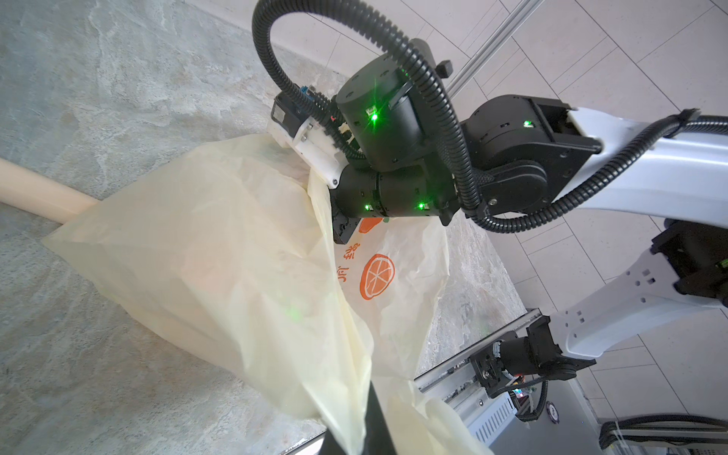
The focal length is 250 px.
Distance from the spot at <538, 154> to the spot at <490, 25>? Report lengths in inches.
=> 32in
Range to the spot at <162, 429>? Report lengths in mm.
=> 222mm
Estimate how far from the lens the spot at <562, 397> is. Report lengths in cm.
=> 61cm
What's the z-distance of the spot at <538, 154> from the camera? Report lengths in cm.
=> 17cm
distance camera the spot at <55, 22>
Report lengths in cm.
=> 30cm
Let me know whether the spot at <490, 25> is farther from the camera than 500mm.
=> yes
